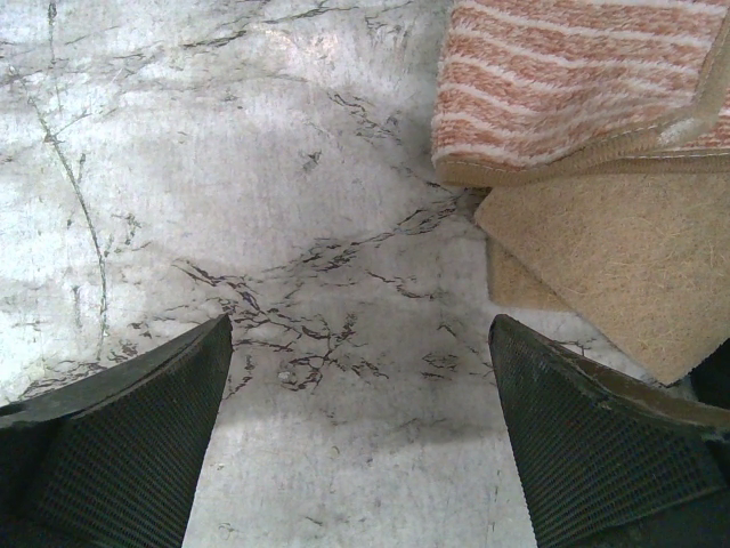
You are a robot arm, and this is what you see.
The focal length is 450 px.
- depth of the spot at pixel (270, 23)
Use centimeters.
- 21.9 cm
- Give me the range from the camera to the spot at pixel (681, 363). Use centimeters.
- 16.4 cm
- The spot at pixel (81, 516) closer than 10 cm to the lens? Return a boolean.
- true
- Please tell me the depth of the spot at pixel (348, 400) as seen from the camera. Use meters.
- 0.175 m
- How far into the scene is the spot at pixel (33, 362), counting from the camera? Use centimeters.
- 17.3 cm
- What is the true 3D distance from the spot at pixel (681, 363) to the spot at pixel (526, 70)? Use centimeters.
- 12.2 cm
